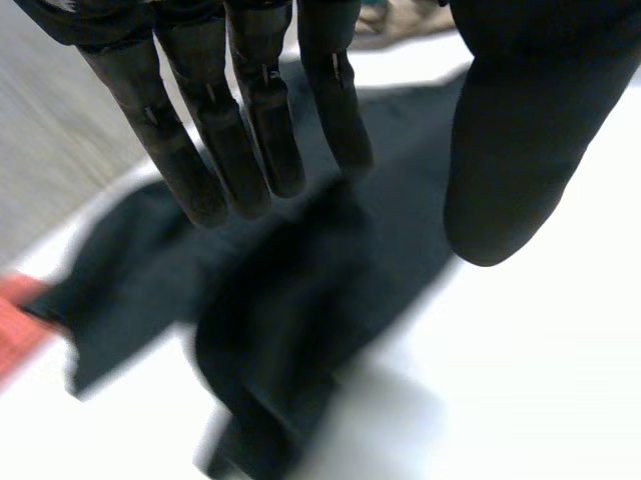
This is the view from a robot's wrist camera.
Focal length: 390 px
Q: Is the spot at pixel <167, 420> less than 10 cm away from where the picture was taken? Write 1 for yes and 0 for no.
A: 0
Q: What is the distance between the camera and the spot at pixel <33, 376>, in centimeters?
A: Approximately 34.4 cm.
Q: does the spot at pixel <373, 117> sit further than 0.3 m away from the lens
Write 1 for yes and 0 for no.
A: 1
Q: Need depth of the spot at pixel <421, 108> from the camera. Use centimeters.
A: It's about 42.1 cm away.
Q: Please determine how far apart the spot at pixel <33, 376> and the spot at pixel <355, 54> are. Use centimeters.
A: About 59.7 cm apart.
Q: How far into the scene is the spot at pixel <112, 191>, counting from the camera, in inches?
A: About 25.3 in.
